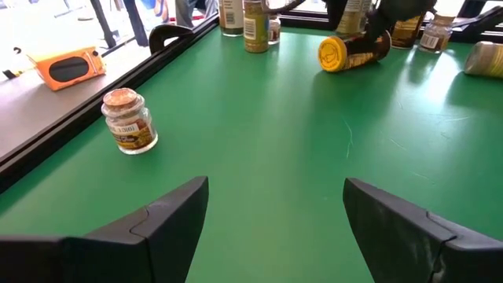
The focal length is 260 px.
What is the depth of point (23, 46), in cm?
245.5
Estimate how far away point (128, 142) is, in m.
0.252
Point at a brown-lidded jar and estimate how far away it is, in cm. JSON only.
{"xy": [129, 120], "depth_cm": 24.1}
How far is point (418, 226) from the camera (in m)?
0.065
